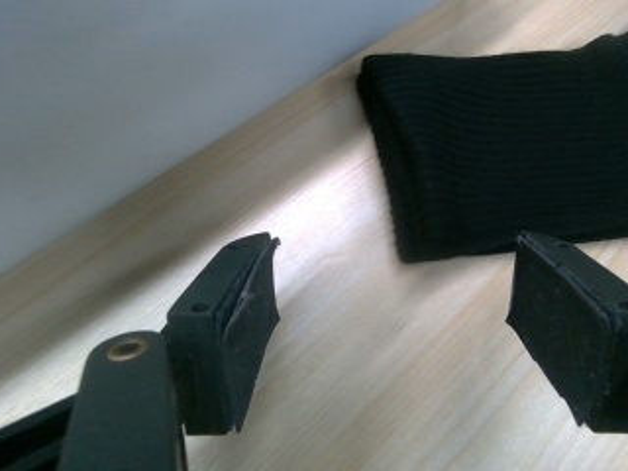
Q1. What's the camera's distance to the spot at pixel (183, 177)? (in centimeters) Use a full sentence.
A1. The spot at pixel (183, 177) sits 13.9 cm from the camera.

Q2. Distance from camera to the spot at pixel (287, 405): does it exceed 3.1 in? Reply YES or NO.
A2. YES

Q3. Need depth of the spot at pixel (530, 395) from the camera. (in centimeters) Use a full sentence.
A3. The spot at pixel (530, 395) sits 12.6 cm from the camera.

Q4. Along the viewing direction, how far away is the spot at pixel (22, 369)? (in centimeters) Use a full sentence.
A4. The range from the camera to the spot at pixel (22, 369) is 11.8 cm.

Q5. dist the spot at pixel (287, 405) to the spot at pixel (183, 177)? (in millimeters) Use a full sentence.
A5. The estimated distance from the spot at pixel (183, 177) to the spot at pixel (287, 405) is 76 mm.

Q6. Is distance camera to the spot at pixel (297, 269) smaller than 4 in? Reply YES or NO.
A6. NO

